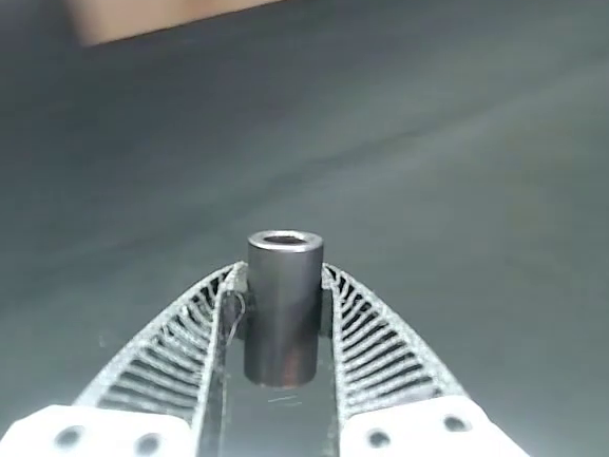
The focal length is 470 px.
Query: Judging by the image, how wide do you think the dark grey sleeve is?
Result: about 0.7 inches
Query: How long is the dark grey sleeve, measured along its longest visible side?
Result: about 1.6 inches
